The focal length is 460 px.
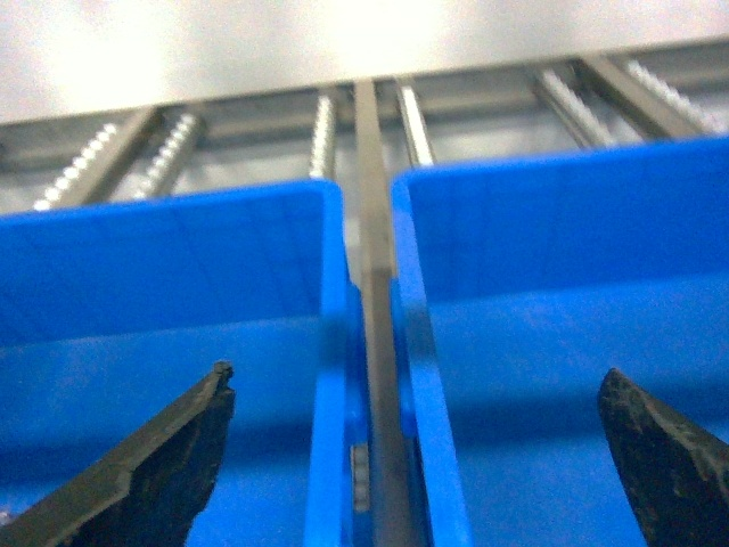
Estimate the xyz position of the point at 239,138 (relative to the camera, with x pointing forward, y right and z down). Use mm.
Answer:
(958, -282, -310)

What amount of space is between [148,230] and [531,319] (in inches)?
14.37

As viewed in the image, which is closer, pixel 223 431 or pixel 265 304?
pixel 223 431

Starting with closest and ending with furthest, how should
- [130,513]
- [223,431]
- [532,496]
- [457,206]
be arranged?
[130,513] < [223,431] < [532,496] < [457,206]

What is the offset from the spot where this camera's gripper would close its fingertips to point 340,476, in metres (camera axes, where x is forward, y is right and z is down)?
(0.105, -0.024, 0.063)

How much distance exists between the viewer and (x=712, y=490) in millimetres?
71

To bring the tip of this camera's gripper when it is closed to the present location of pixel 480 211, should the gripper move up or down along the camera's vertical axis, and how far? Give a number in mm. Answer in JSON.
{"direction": "up", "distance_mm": 87}

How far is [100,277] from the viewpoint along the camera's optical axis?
1.409 feet

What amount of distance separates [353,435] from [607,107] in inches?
33.67

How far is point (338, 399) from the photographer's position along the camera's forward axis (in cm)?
23.5

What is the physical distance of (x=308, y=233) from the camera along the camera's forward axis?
0.404 metres

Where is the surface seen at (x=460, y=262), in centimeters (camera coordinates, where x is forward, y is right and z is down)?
(43.8, 8.2, -2.2)

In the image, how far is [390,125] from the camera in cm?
91.5

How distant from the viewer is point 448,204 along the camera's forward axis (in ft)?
1.279

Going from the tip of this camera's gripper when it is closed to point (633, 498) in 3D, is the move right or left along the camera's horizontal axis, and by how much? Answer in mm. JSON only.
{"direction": "right", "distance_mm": 41}

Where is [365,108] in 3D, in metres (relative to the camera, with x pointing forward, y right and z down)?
(0.833, -0.017, -0.323)

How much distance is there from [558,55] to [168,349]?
2.975 ft

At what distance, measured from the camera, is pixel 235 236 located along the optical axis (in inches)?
15.84

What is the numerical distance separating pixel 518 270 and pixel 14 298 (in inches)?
19.44

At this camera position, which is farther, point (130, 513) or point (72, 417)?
point (72, 417)

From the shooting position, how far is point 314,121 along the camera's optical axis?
3.117 feet

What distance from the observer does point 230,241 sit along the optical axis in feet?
1.329

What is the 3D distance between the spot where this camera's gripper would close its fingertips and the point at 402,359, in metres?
0.161

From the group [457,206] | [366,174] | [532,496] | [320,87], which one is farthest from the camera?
[320,87]

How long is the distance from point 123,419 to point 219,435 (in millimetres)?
402

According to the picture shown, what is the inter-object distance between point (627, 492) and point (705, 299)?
0.460m

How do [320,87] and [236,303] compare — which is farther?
[320,87]
